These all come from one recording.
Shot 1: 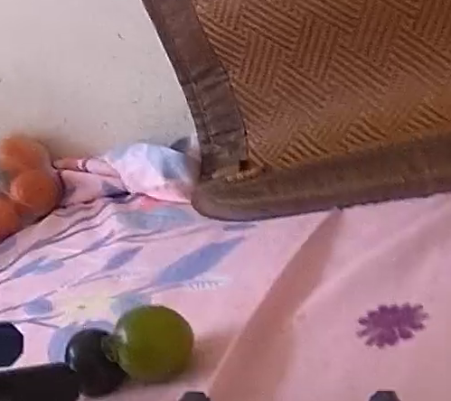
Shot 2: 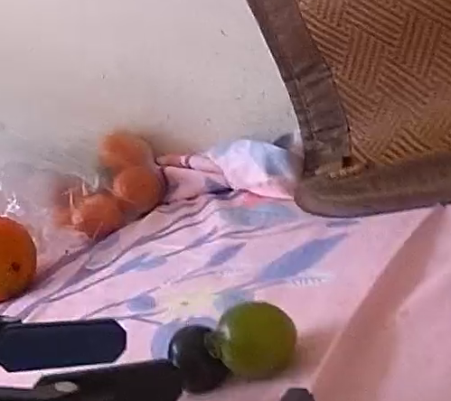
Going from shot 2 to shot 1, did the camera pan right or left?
Right.
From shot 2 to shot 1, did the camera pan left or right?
Right.
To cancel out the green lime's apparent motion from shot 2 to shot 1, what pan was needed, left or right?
Left.
